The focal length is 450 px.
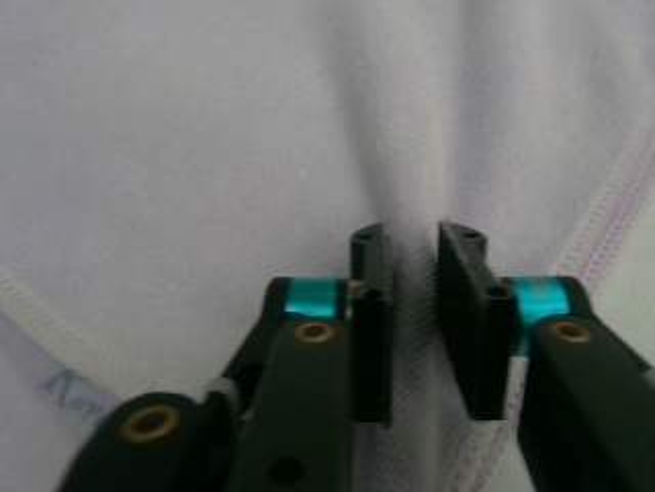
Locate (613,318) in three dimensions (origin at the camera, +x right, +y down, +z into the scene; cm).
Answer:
(7.3, 1.9, 10.7)

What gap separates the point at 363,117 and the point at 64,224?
85 mm

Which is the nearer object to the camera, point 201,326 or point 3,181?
point 201,326

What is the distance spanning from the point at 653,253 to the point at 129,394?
13.5 cm

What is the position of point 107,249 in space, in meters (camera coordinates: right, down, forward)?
(-0.052, 0.001, 0.110)

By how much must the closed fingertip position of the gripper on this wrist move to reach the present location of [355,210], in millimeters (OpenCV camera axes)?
(-12, -16, 4)

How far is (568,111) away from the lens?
14.0 cm

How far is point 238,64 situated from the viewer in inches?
6.35

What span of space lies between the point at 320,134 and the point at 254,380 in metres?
0.087

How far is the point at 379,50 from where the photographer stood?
15.3cm

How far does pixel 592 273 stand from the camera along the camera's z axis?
10.9cm

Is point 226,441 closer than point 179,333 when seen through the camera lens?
Yes

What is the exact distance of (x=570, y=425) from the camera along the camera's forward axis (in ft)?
0.170

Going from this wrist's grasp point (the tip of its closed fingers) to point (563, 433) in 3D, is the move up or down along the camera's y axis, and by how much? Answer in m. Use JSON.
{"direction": "down", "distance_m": 0.017}

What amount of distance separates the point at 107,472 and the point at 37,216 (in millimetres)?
92

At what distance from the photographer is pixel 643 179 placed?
0.418 feet

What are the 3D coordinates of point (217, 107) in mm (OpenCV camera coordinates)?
(-35, -44, 146)

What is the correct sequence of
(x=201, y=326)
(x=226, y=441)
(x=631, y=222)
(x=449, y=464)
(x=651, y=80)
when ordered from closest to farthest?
(x=226, y=441) < (x=449, y=464) < (x=201, y=326) < (x=631, y=222) < (x=651, y=80)

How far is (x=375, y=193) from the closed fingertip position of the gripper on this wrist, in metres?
0.022

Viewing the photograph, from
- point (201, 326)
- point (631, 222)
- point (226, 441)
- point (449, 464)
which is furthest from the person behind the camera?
point (631, 222)

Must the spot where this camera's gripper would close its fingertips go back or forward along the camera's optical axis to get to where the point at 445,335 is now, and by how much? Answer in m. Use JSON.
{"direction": "back", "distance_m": 0.022}

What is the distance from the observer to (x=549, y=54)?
152mm

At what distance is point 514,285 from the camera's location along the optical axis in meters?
0.076

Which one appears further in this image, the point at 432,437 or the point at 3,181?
the point at 3,181

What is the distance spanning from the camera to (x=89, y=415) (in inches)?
3.54

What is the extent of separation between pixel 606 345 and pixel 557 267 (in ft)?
0.135
